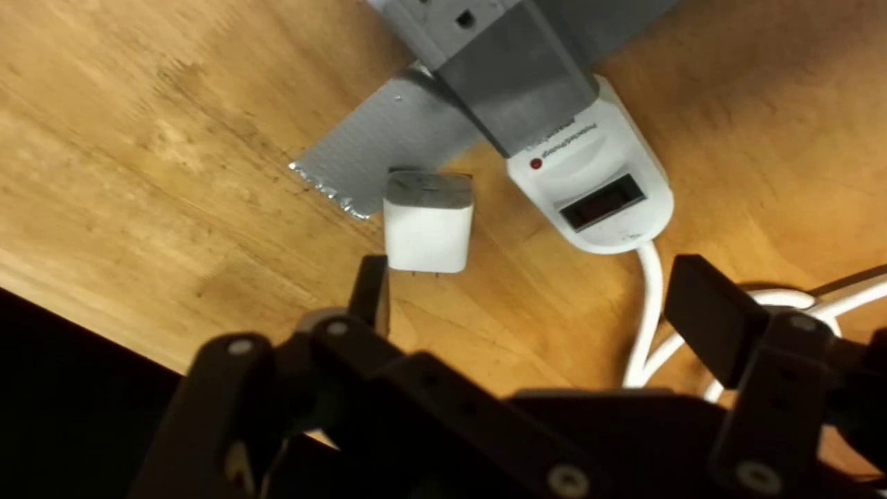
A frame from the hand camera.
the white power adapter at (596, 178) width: 2.1 in
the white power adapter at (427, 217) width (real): 1.6 in
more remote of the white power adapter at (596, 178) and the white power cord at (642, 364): The white power cord
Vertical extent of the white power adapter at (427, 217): 1.2 in
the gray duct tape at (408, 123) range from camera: 9.3 in
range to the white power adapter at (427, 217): 9.4 in
